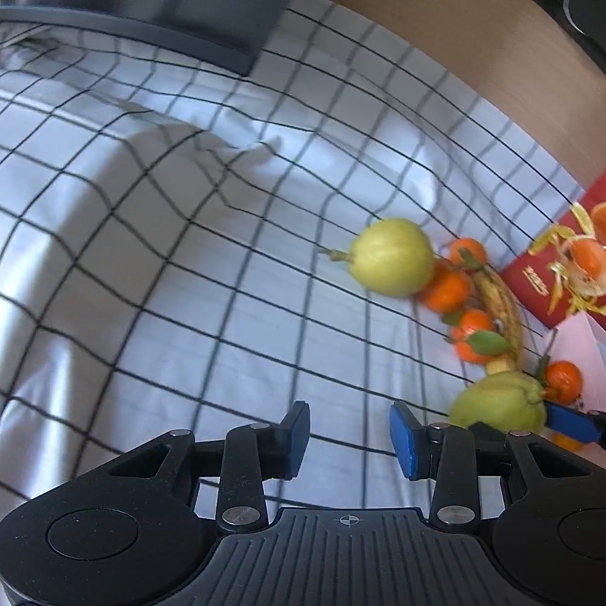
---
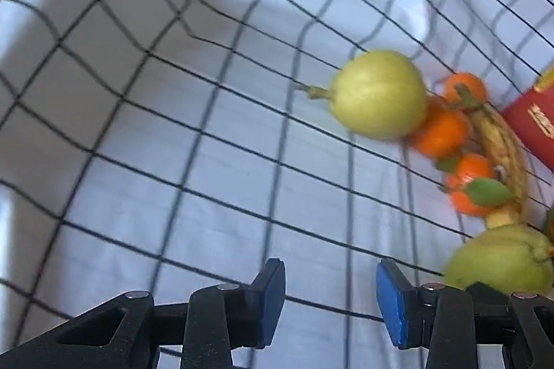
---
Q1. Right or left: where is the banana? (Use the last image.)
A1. Right

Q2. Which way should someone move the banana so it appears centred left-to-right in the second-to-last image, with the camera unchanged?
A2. Left

